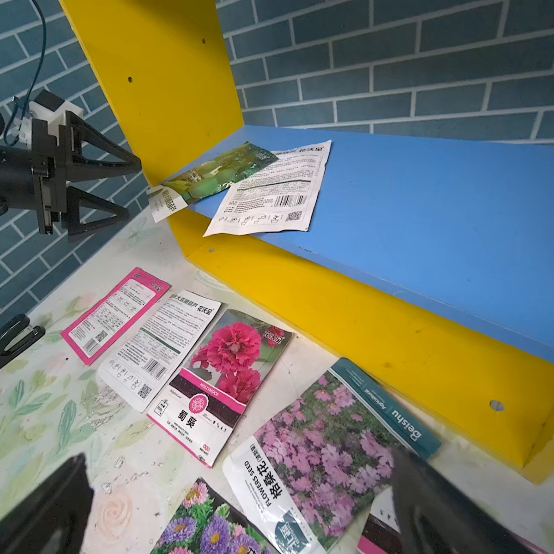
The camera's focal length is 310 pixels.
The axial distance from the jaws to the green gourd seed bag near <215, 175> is 39 centimeters.
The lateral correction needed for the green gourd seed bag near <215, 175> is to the left.
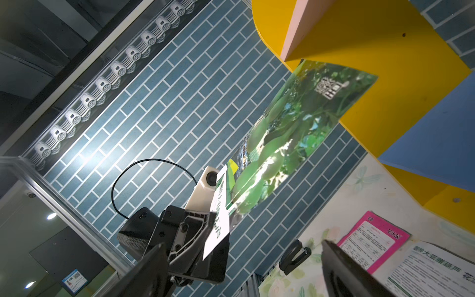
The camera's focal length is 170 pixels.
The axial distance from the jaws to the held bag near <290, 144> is 4 centimeters.
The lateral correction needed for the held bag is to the right.
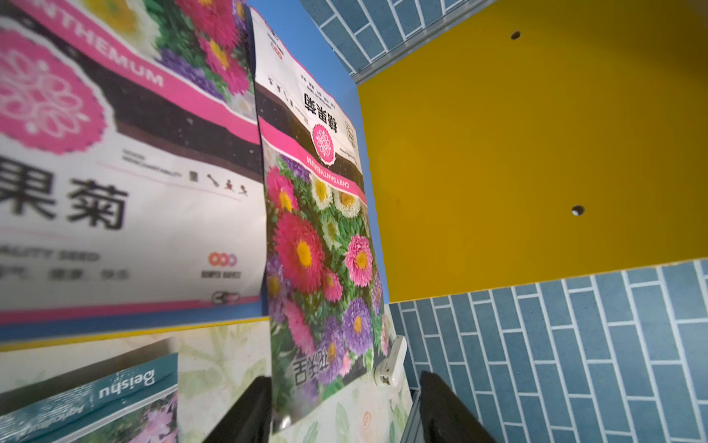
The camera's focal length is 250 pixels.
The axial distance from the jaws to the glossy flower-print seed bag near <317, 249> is 5 centimeters.
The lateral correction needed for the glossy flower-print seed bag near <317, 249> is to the left.
